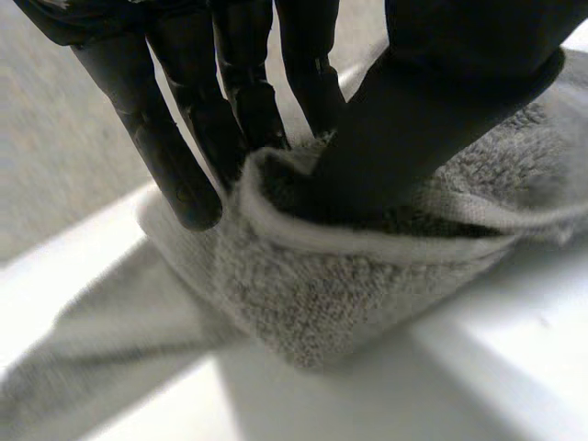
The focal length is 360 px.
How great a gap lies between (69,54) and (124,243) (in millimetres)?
309

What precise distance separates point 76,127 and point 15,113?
79mm

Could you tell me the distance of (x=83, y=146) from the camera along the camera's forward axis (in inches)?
22.48

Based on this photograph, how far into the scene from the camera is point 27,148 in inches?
21.39

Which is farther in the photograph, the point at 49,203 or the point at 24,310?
the point at 49,203

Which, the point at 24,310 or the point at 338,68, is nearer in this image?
the point at 24,310

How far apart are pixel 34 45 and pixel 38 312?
38.5cm

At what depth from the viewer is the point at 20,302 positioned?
1.389 ft

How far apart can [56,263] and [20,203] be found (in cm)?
15.4

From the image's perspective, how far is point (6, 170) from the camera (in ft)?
1.776

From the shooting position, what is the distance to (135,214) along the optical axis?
1.720 feet

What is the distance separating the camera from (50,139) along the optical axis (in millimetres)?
552

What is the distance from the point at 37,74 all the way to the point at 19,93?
3.7 cm

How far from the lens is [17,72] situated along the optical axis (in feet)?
1.685

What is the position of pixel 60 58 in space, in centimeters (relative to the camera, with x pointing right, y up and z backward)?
(-34.7, 24.4, -52.8)

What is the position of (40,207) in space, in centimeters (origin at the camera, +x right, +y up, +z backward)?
(-40.6, 2.6, -57.2)

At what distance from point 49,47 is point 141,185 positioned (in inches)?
9.21

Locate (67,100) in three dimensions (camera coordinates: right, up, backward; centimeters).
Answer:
(-34.7, 18.8, -54.6)

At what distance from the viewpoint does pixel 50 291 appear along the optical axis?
42.1 cm

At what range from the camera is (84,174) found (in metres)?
0.583
